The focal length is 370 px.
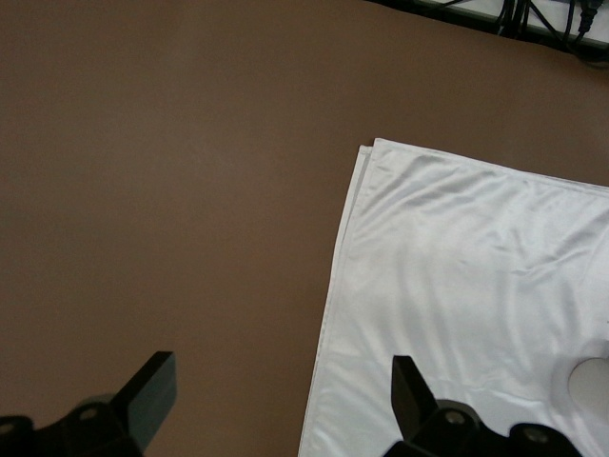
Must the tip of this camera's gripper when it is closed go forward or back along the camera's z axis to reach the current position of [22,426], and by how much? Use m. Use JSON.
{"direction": "back", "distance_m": 0.066}

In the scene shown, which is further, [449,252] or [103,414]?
[449,252]

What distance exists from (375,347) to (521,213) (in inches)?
12.07

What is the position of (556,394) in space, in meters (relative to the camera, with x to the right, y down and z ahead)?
(0.398, 0.260, 0.585)

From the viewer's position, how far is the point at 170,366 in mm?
148

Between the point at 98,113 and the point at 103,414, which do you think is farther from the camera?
the point at 98,113

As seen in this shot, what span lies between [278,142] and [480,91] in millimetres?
313

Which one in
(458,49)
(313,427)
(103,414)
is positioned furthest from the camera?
(313,427)

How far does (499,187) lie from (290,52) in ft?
1.23

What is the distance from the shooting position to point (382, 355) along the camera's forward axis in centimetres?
58.0

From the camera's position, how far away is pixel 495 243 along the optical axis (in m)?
0.57

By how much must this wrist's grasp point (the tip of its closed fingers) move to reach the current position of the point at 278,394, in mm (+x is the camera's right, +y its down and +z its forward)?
(-36, 196, 420)

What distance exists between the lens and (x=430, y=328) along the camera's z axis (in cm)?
57.7

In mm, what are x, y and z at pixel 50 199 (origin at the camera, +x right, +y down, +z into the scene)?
(-392, -51, 559)

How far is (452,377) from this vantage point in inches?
22.93

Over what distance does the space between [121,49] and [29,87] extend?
149 millimetres

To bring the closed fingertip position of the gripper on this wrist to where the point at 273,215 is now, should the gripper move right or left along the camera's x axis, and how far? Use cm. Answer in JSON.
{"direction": "left", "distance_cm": 4.1}

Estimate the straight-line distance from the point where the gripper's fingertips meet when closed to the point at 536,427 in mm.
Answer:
98

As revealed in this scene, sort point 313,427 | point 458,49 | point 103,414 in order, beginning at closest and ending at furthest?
point 103,414 → point 458,49 → point 313,427

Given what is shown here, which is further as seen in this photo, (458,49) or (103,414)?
(458,49)

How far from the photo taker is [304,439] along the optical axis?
590 millimetres

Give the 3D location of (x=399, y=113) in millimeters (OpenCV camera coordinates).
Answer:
(138, -178, 552)

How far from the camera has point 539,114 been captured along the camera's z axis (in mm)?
553

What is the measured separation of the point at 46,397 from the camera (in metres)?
0.58

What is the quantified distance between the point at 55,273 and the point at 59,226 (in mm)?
74

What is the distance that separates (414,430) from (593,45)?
67.9 centimetres

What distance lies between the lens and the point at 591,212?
0.56 meters
